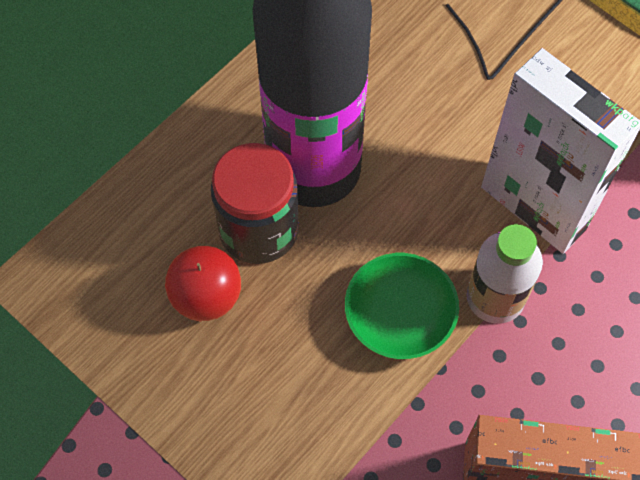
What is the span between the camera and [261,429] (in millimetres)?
876

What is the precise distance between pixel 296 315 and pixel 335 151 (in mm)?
149

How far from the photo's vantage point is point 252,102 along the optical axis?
39.87 inches

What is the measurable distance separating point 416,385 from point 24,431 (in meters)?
0.919

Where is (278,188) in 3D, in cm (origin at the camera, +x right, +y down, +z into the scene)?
(-3.4, -4.2, 85.9)

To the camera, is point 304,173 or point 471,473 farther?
point 304,173

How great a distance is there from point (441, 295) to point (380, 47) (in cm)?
27.3

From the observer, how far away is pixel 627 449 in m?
0.784

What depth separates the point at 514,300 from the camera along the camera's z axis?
34.19 inches

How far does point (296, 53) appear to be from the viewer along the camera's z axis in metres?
0.753

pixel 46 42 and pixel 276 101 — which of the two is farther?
pixel 46 42

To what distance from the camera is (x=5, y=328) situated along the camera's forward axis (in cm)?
169.0

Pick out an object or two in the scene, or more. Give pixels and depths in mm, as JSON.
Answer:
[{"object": "jar", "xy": [255, 203], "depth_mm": 853}, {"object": "bowl", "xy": [401, 305], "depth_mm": 919}]

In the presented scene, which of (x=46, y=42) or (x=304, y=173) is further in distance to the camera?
(x=46, y=42)

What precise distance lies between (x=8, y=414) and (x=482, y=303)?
0.989 meters

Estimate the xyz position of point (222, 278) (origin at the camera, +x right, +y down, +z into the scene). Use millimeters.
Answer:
(-81, 32, 875)

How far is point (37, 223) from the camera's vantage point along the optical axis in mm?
1771

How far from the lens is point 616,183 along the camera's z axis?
97.6 cm
